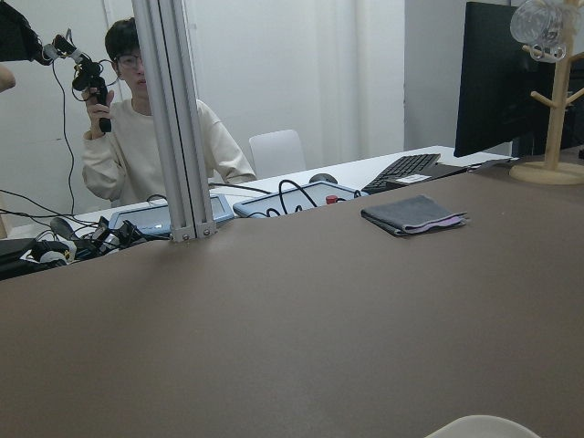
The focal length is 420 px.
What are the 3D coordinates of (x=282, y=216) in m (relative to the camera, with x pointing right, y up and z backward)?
(-0.018, 0.009, -0.747)

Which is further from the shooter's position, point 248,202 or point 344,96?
point 344,96

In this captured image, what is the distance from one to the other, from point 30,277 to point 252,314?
1.147 ft

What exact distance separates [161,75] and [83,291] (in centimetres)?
30.6

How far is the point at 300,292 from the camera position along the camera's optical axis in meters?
0.488

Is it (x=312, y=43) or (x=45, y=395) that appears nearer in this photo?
(x=45, y=395)

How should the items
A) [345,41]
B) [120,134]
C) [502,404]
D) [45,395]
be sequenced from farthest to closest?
1. [345,41]
2. [120,134]
3. [45,395]
4. [502,404]

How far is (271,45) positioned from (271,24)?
0.118m

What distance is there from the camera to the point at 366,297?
46.6 centimetres

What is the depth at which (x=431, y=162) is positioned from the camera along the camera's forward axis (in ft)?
4.489

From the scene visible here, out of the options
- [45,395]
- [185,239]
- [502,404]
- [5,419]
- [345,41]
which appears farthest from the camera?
[345,41]

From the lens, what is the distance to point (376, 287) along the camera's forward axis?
0.483 m

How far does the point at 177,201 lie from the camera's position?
2.106ft

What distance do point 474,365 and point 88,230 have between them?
0.867 m

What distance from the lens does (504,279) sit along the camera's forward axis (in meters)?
0.479

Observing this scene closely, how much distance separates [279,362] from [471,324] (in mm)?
185

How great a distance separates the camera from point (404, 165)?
54.43 inches

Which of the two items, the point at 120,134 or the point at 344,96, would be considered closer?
the point at 120,134

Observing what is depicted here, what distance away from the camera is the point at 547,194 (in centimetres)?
74.6

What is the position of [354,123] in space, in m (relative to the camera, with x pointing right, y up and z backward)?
(0.398, 0.629, -2.727)

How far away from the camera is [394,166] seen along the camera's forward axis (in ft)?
4.614

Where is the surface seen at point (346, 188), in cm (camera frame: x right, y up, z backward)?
(14.5, 8.9, -114.5)

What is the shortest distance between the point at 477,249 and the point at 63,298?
53.0 centimetres
